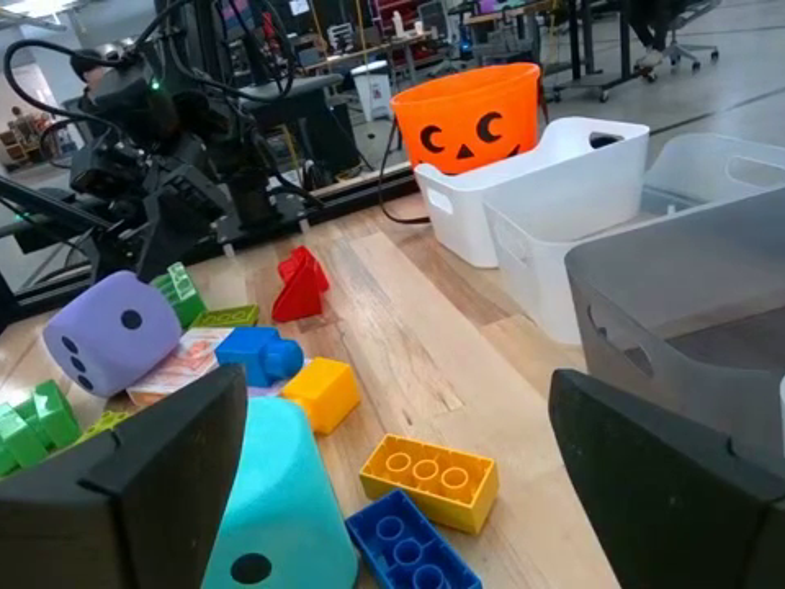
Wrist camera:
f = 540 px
What's the forward offset of the cyan die located at (277, 498) from the fingertips along the tool axis? Measure in centimeters. Round it.
~7 cm.
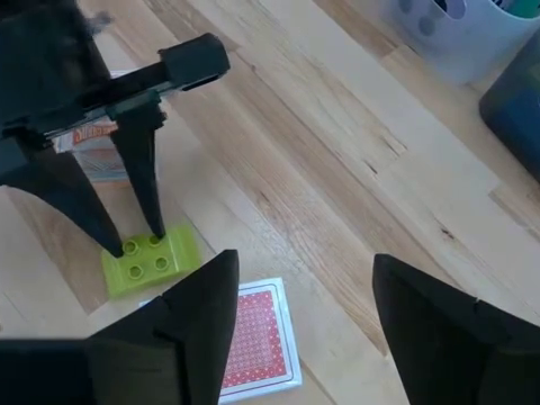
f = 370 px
What's the forward offset of the pack located at (262, 326) from the fingertips along the tool axis? Measure in centimeters. Round it.
~9 cm.
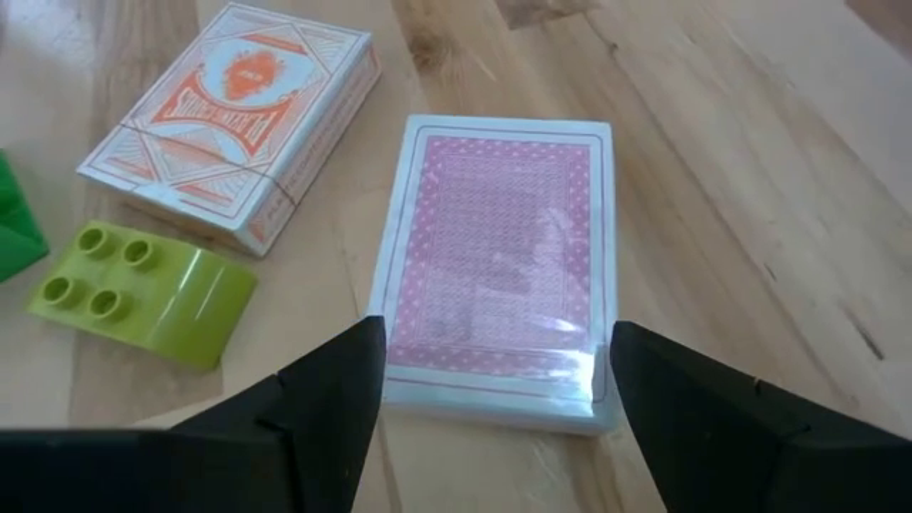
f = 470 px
What's the forward offset of the lime brick located at (143, 291) from the fingertips along the tool axis? Measure in centimeters. Round it.
~2 cm.
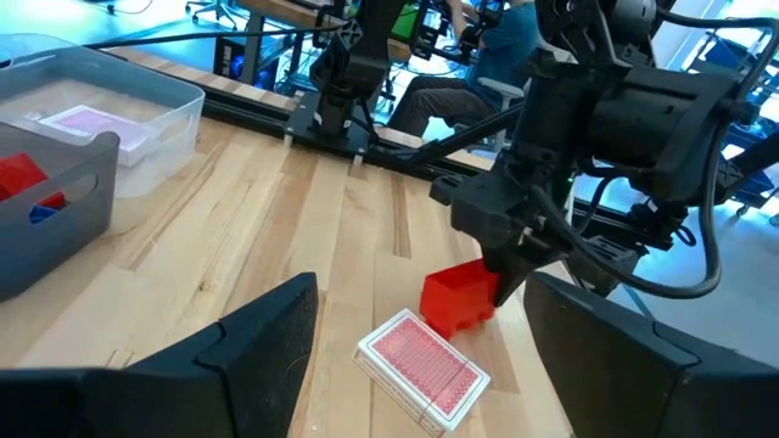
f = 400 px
What's the forward offset of the red brick located at (461, 296) from the fingertips along the tool axis? Measure in centimeters. Round it.
~20 cm.
